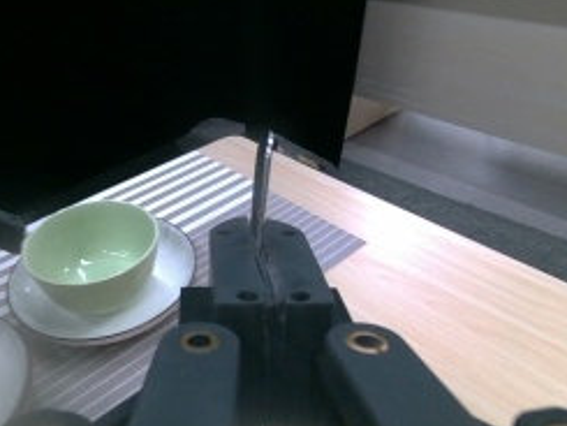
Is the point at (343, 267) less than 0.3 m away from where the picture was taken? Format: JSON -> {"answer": false}
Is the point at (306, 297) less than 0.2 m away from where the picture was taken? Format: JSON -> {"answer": true}
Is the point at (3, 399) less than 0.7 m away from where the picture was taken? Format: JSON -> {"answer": true}
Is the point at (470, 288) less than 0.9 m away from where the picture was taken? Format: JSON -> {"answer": true}
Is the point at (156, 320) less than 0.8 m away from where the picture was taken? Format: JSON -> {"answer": true}
